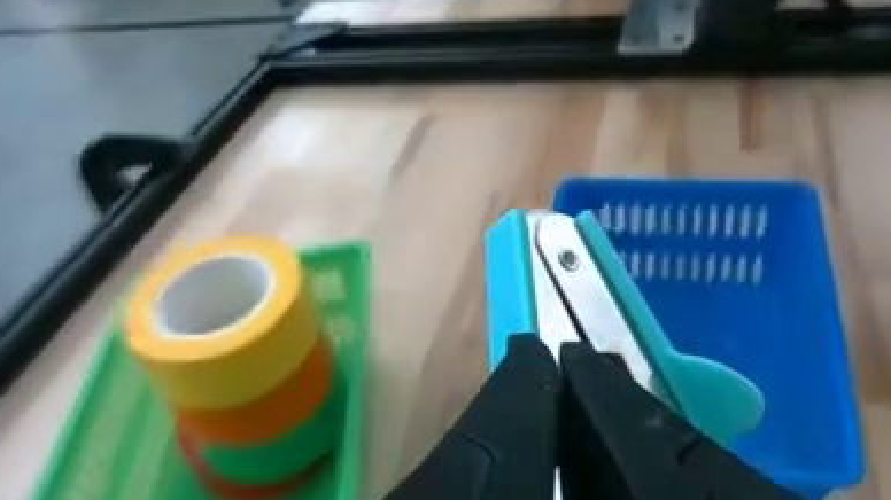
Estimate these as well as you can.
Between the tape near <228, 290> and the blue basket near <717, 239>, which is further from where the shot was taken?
the blue basket
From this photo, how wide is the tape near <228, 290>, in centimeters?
~5.7 cm
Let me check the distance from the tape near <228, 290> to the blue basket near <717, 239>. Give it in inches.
~8.5 in
